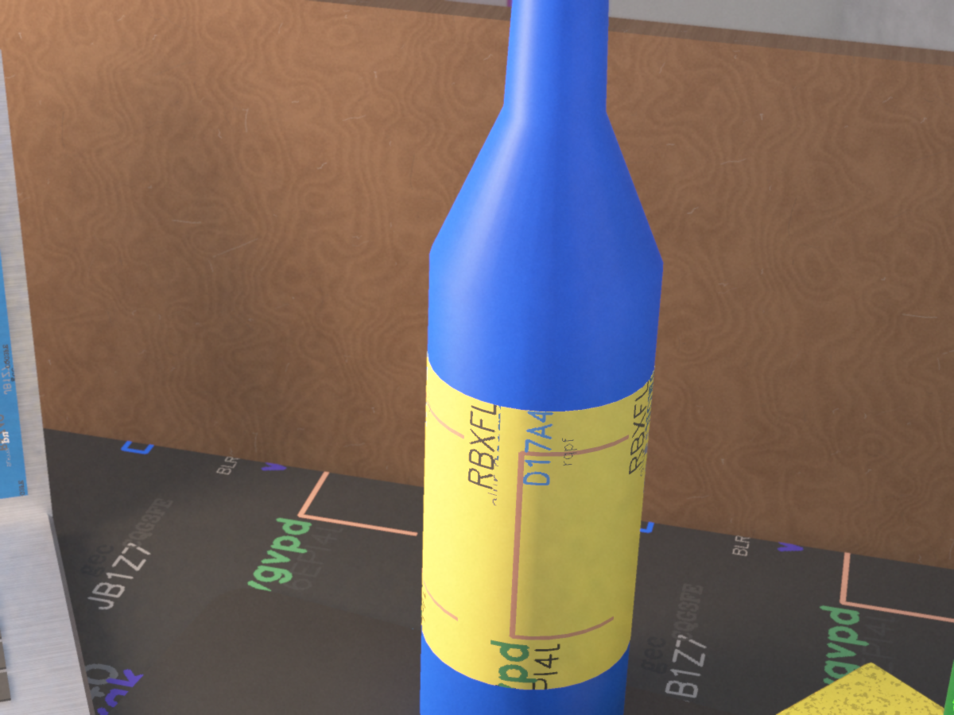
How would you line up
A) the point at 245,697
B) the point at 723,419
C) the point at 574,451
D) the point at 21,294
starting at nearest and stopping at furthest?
the point at 574,451, the point at 245,697, the point at 21,294, the point at 723,419

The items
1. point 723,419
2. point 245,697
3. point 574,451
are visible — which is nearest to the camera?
point 574,451

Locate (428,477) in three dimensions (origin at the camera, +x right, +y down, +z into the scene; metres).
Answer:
(-0.016, 0.041, 0.603)

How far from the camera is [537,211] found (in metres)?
0.541

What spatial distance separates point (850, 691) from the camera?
63.3cm

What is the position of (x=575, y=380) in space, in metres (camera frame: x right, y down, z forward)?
(0.031, 0.007, 0.556)

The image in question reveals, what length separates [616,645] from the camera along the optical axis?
621mm

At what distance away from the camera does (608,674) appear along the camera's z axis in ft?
2.045

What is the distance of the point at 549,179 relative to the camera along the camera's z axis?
54.0 cm

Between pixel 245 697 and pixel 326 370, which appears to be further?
pixel 326 370

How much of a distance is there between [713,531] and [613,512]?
23.7cm

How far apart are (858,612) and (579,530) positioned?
198 millimetres

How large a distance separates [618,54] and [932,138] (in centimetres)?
13.1

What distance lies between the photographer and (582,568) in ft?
1.940

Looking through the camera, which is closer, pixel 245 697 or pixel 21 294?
pixel 245 697

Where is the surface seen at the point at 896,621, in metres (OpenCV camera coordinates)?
(0.172, 0.108, 0.725)

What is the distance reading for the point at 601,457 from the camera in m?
0.574

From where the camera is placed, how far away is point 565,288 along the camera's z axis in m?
0.543

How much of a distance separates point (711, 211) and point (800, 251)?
0.133ft

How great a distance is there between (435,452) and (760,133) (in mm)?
223

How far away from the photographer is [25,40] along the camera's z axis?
785 millimetres

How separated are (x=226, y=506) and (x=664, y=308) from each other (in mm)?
212
